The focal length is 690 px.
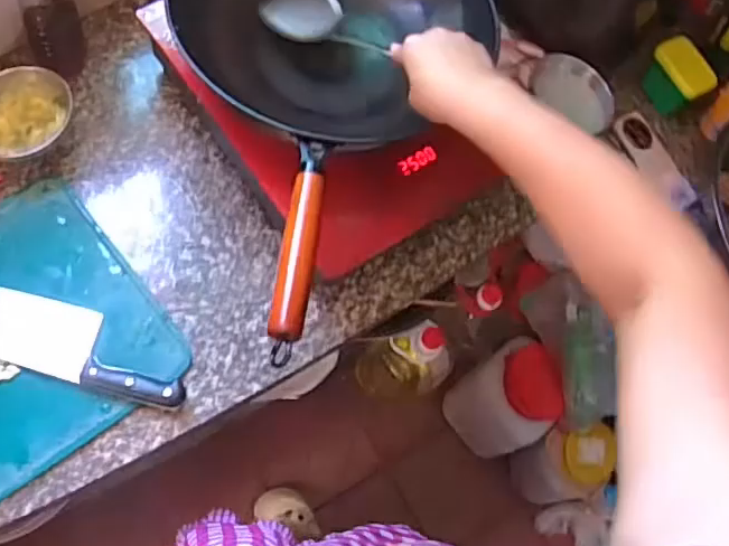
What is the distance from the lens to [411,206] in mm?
767

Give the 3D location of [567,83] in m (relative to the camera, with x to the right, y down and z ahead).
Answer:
(0.287, -0.246, 0.879)

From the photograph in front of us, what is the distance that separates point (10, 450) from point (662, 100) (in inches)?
39.24

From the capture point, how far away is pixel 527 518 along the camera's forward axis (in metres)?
1.43

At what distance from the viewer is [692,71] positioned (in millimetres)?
895

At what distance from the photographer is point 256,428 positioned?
1.38m

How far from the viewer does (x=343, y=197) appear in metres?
0.71

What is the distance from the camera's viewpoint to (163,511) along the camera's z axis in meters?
1.31

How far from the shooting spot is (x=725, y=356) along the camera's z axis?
0.30 meters

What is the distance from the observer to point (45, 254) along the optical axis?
2.331 ft

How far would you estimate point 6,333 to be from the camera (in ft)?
2.16

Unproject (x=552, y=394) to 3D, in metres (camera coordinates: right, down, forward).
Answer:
(0.376, 0.229, 1.294)

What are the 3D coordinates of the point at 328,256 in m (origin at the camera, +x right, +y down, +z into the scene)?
(-0.037, -0.017, 0.708)
